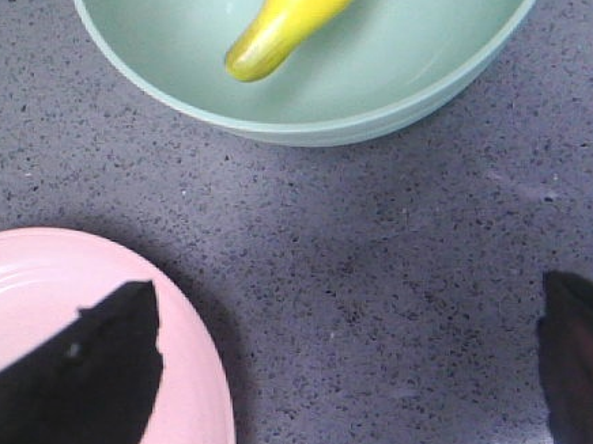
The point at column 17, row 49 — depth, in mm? Depth: 364 mm.
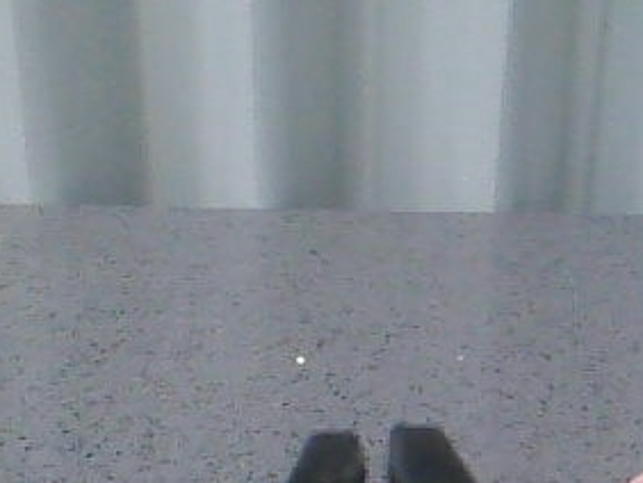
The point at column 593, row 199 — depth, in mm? Depth: 712 mm.
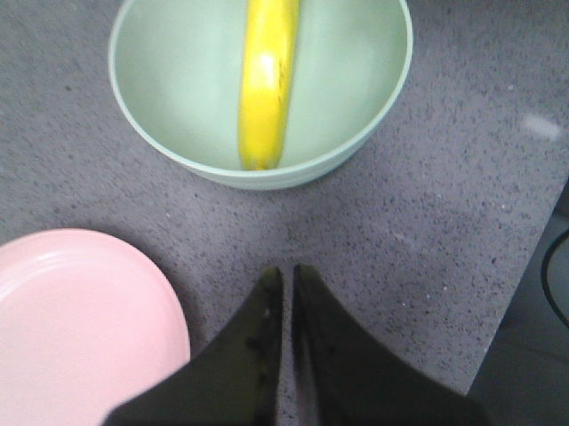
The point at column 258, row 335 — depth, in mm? Depth: 78 mm.
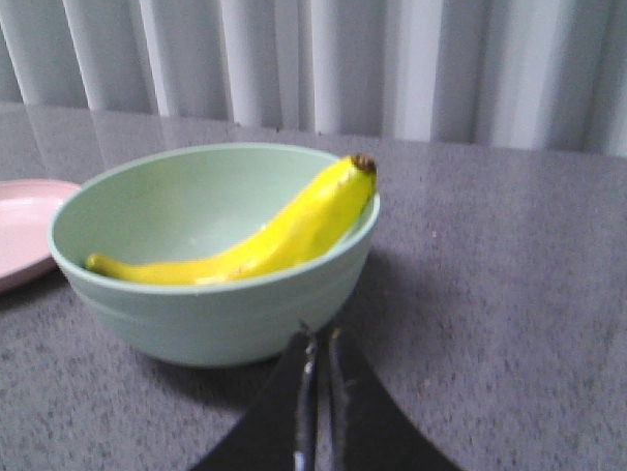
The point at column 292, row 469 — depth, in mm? Depth: 66 mm.
